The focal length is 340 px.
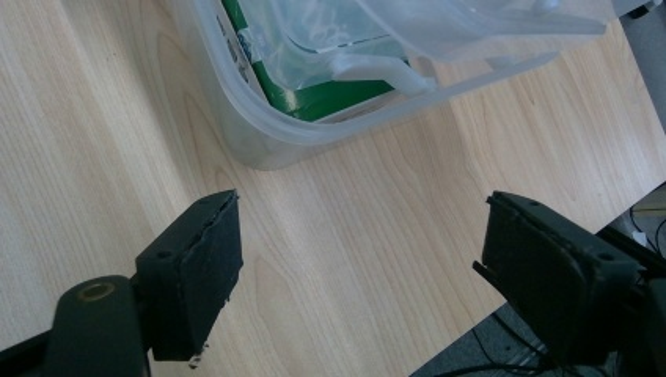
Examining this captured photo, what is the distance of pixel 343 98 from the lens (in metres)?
0.153

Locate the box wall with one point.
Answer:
(259, 134)

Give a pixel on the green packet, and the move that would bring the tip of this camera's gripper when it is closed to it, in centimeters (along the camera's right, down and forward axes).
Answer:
[314,87], offset (-1.6, -5.0, 3.6)

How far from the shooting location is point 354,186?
239mm

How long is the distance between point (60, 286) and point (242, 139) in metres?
0.118

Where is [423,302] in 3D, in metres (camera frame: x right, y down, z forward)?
(0.065, 0.082, 0.245)

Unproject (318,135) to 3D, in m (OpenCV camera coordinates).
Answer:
(-0.005, -0.019, 0.127)

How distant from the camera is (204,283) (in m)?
0.074

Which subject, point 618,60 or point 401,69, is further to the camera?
point 618,60

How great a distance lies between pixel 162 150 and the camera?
0.197m

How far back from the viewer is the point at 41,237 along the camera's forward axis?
0.171 metres

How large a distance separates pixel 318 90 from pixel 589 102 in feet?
1.096

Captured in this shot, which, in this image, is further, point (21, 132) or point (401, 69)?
point (21, 132)

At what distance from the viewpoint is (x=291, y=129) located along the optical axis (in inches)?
4.77

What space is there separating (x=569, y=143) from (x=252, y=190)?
30.1 centimetres

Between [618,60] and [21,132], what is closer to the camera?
[21,132]

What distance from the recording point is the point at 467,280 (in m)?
0.261

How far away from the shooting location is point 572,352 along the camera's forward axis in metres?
0.067

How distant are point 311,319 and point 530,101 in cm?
27.3
